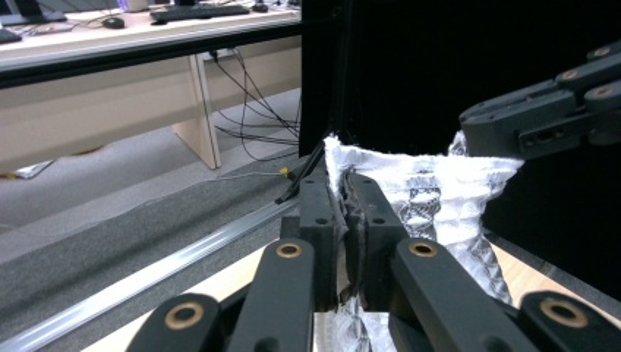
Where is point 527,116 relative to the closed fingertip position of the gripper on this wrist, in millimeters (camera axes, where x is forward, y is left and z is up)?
(17, -80, 32)

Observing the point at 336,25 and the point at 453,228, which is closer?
the point at 453,228

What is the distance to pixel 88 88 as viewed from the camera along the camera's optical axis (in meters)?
1.21

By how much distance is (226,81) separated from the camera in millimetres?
1534

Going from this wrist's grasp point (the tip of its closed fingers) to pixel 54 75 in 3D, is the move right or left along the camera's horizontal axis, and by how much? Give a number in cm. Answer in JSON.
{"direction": "left", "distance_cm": 60.7}

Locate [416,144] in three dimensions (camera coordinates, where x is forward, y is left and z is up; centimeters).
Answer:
(124.5, -41.6, 12.4)

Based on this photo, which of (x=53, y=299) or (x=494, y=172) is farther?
(x=53, y=299)

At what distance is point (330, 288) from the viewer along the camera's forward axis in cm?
7.9

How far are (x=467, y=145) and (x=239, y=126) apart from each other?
6.773ft

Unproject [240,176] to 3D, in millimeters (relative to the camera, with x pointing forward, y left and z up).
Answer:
(1689, 369, -3)

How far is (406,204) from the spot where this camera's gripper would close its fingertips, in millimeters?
36

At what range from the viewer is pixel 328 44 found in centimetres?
126.1

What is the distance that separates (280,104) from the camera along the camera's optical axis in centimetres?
234.3

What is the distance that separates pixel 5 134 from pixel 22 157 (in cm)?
10.2

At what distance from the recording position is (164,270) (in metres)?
1.19

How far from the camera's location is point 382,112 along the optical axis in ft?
4.36

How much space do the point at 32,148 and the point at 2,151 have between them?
0.271 feet

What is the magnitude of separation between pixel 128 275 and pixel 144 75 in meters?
0.80

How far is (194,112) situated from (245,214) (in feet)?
1.83

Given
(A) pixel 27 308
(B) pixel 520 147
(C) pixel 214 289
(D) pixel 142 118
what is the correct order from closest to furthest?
1. (B) pixel 520 147
2. (C) pixel 214 289
3. (A) pixel 27 308
4. (D) pixel 142 118

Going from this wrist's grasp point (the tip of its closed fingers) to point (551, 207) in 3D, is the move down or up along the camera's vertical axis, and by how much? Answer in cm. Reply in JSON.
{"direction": "down", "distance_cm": 7.3}

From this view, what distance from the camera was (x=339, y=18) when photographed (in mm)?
1209

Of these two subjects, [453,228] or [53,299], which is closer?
[453,228]

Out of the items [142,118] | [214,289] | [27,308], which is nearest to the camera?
[214,289]

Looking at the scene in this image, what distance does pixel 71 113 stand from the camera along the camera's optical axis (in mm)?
1210

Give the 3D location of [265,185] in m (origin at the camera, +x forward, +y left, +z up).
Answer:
(1.634, 0.229, -0.048)

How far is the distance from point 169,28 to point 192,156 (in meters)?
0.74
